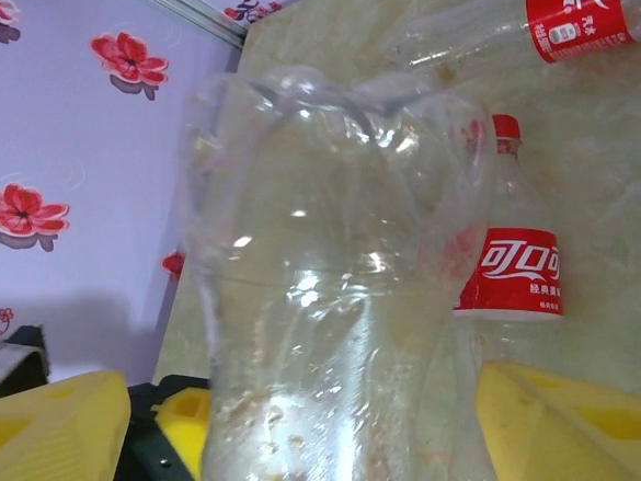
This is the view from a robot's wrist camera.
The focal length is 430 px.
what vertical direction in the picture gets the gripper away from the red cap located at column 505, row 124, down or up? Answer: Down
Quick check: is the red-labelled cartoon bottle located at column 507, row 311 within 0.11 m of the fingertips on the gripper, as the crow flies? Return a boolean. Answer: False
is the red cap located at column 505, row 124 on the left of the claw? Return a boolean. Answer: False
